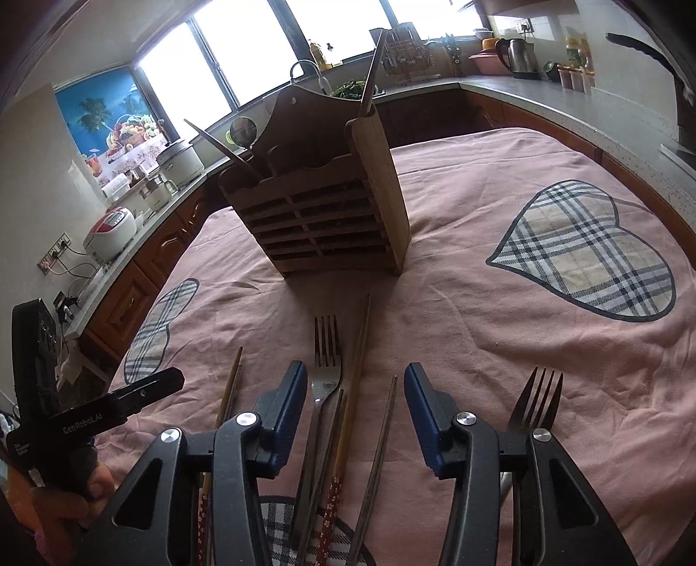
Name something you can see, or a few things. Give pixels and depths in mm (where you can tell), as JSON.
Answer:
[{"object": "kettle", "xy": [517, 58]}, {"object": "fork", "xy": [324, 383], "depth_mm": 189}]

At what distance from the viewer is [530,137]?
338mm

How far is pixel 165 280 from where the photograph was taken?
0.999 meters

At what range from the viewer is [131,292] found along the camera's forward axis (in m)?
0.814

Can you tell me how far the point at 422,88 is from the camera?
885mm

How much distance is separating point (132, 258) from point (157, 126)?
1.670 meters

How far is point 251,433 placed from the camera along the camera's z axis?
0.238ft

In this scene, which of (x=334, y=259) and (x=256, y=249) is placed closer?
(x=334, y=259)

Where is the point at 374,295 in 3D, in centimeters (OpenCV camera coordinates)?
(1.8, -0.2, 23.1)

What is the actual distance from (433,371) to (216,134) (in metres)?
2.211

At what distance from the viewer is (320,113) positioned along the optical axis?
0.644 feet

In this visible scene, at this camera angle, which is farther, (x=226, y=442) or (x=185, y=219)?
(x=185, y=219)

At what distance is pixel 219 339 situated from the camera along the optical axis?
263 millimetres

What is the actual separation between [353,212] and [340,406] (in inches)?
5.67

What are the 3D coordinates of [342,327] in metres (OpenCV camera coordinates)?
(-0.010, 0.024, 0.219)

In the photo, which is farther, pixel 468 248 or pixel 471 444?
pixel 468 248

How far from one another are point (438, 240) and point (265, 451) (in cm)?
23.5

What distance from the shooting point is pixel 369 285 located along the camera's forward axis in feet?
0.790
